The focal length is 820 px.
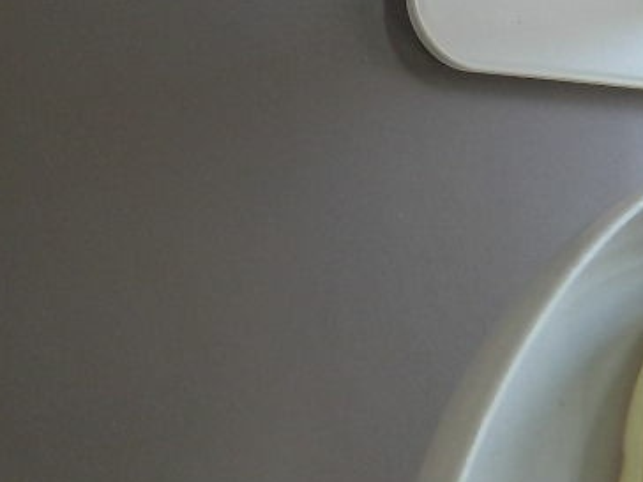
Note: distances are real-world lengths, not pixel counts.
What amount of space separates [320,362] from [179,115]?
0.13m

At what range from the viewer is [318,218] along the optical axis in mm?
383

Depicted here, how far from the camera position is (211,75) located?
1.207 ft

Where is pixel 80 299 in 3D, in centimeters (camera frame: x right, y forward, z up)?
(-9.9, 33.6, -2.4)

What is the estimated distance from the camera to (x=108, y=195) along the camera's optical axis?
13.58 inches

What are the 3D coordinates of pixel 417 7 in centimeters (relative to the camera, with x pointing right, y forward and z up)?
(4.7, 40.1, 11.3)

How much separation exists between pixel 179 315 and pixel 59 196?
7.0 centimetres

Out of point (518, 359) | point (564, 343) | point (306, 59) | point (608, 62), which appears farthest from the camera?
point (608, 62)

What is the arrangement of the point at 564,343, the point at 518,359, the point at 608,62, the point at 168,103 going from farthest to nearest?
the point at 608,62 > the point at 168,103 > the point at 564,343 > the point at 518,359

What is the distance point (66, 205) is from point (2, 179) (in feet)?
0.09

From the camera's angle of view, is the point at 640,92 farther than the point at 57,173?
Yes

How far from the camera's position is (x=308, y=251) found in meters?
0.38

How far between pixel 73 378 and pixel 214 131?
0.12 m

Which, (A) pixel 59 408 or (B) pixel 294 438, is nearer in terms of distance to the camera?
(A) pixel 59 408

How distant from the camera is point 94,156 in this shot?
344 millimetres

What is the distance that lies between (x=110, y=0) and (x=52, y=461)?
193mm

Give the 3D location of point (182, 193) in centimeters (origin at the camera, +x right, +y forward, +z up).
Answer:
(-6.0, 35.8, 2.1)

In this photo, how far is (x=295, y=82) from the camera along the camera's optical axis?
1.261 ft

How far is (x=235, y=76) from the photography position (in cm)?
37.3

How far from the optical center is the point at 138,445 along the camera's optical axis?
34.0 cm

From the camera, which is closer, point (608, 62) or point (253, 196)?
point (253, 196)

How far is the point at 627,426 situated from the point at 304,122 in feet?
0.75

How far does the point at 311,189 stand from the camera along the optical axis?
38.3 cm
